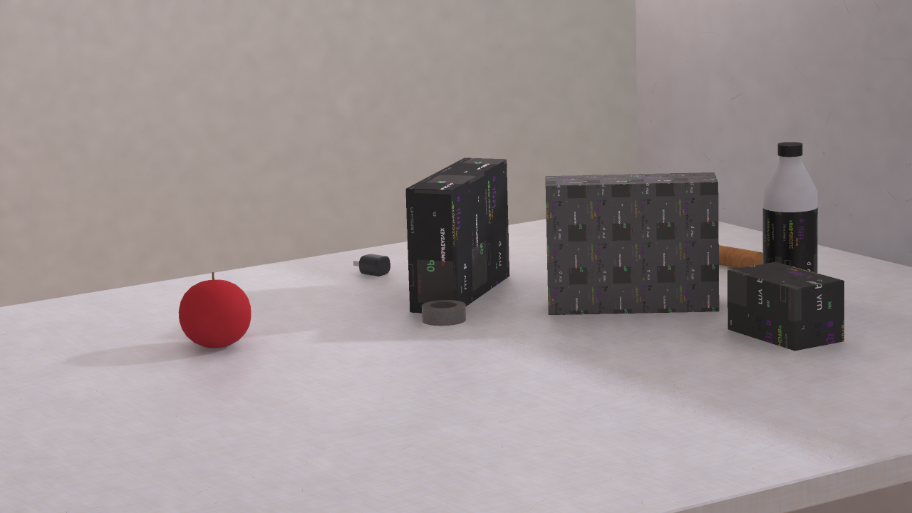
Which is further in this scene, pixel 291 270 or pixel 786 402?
pixel 291 270

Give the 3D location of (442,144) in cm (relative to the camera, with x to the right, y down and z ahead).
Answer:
(-3.2, -27.3, 603.2)

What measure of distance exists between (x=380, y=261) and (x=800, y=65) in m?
0.621

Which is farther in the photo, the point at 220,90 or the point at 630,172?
the point at 630,172

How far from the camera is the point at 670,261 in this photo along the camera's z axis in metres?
2.935

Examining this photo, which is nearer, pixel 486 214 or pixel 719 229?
pixel 486 214

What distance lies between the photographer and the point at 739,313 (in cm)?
283.5

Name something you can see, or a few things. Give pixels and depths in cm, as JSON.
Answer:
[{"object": "box", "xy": [458, 232], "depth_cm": 296.9}, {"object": "bottle", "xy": [790, 212], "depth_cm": 294.4}]

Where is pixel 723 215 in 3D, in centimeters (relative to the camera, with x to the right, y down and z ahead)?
(37.5, -5.7, 345.9)

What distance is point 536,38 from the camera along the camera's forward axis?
6165mm

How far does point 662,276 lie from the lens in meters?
2.939

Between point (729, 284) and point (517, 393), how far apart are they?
35.7 cm

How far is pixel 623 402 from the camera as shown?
257.0 centimetres

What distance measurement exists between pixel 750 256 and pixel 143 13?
260.1 centimetres

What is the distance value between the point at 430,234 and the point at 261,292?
27.8 centimetres

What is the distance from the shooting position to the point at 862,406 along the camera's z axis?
2.528 meters

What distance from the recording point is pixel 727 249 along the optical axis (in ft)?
10.413

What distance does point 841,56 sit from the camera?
126.19 inches
